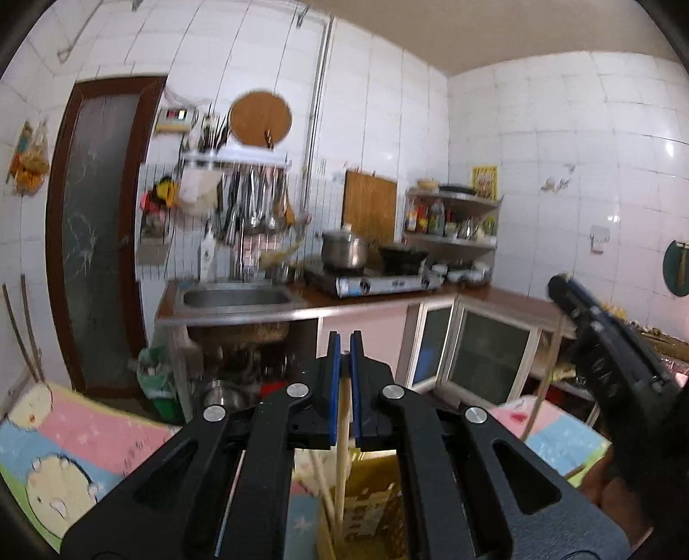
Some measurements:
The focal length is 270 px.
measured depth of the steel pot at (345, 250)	126.2 centimeters
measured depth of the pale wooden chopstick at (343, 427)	10.3 centimeters
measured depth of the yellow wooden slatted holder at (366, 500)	16.2 centimeters
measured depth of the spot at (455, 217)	188.9 centimeters
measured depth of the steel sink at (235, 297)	104.3 centimeters
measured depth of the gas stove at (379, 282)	125.2 centimeters
